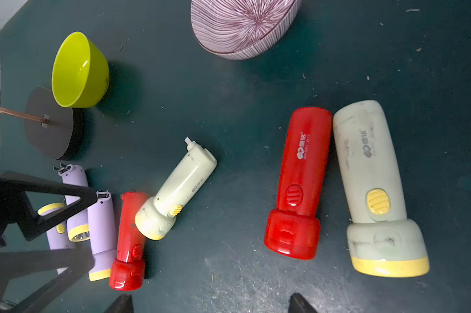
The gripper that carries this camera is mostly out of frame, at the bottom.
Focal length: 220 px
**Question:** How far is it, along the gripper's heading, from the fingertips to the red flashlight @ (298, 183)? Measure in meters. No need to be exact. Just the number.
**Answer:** 0.11

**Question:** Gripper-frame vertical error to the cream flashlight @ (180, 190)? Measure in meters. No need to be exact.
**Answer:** 0.04 down

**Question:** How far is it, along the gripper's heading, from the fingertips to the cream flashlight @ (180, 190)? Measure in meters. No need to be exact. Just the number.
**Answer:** 0.16

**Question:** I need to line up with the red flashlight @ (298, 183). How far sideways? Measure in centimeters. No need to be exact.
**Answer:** 8 right

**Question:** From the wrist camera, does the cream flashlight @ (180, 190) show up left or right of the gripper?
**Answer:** left

